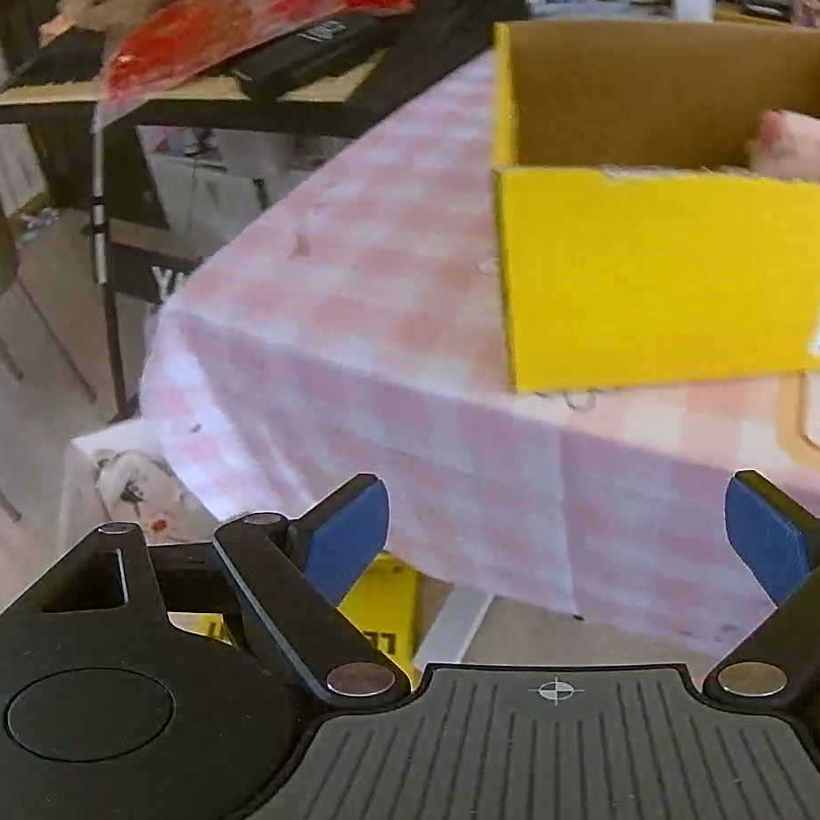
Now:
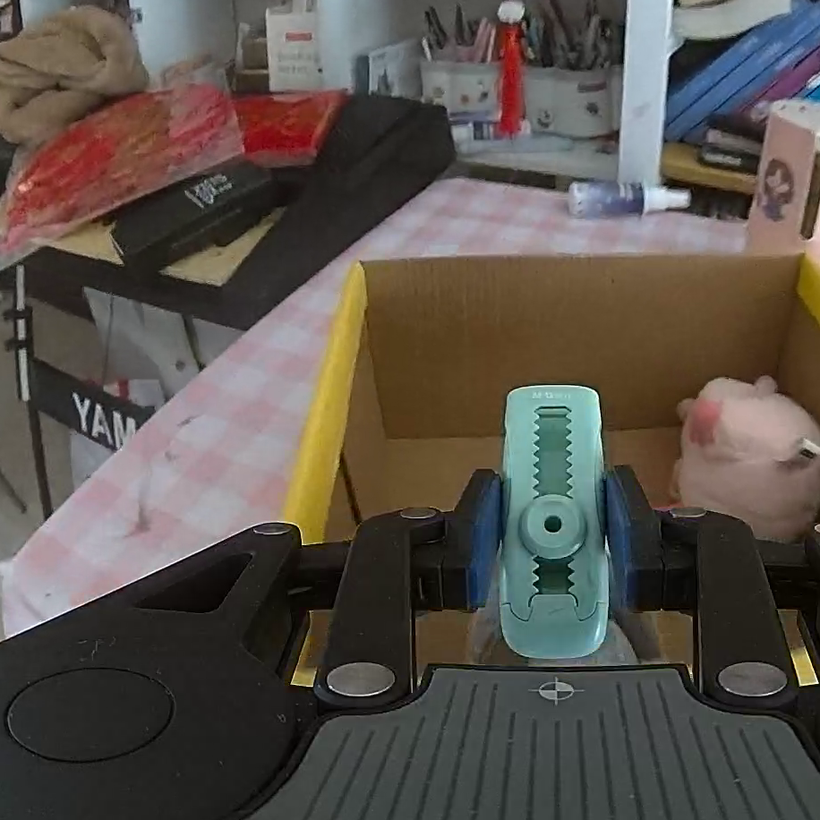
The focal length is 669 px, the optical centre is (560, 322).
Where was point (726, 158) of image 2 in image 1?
[766, 8]
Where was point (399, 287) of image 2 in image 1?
[538, 46]
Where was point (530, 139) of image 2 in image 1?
[594, 2]
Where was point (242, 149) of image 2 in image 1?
[343, 5]
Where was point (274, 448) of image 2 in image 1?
[417, 192]
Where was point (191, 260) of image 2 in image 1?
[309, 87]
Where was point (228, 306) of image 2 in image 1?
[348, 119]
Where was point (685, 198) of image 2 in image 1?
hidden
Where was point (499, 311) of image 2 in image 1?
[610, 64]
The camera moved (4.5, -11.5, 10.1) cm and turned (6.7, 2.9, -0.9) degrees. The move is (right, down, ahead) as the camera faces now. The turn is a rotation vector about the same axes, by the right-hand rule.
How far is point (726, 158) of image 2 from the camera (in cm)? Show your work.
Same point in image 1: (766, 8)
Lens distortion: too large to triangulate
Depth by eye ~ 66.4 cm
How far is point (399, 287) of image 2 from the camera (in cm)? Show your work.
Same point in image 1: (538, 46)
Lens distortion: too large to triangulate
Depth by eye ~ 32.6 cm
